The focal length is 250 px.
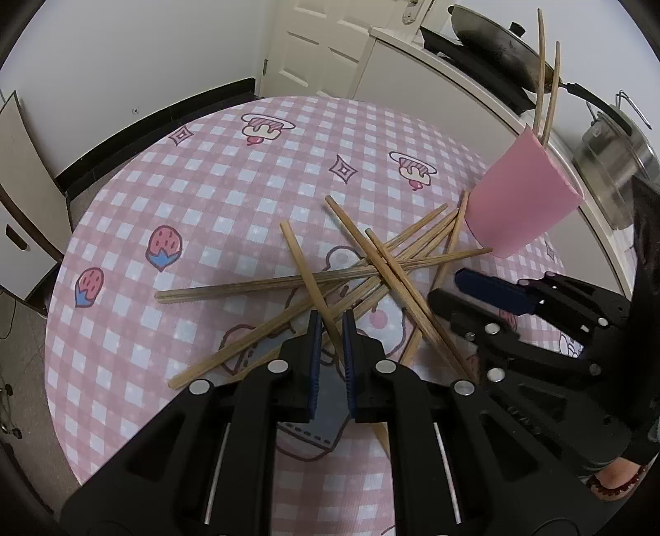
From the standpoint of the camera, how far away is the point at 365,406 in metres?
0.065

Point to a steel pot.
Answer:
[615, 165]

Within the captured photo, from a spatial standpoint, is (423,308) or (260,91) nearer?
(423,308)

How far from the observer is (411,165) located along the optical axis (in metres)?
0.238

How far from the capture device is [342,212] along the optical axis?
0.592ft

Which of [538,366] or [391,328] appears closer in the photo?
[538,366]

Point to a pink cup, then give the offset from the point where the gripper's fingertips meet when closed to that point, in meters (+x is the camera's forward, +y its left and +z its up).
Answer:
(516,202), offset (0.036, -0.151, 0.077)

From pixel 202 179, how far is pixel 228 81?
1.531 m

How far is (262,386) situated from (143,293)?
106mm

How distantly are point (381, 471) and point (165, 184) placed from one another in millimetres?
243

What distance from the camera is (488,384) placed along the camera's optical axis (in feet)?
0.259

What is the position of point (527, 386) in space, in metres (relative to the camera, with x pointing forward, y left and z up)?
(0.070, -0.079, -0.053)

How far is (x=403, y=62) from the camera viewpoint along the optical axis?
1.224 feet

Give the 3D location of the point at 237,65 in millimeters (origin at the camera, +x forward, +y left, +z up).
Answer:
(1140, 569, 1131)

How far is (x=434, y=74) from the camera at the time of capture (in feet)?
1.152

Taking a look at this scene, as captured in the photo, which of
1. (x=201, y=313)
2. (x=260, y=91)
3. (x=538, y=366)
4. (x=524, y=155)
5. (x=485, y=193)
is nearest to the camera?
(x=538, y=366)

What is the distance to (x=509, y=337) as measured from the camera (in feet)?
0.310

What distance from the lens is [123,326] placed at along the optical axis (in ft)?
0.353

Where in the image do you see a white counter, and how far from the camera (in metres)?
(433, 62), 0.335 metres

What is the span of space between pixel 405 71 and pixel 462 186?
12.17 inches
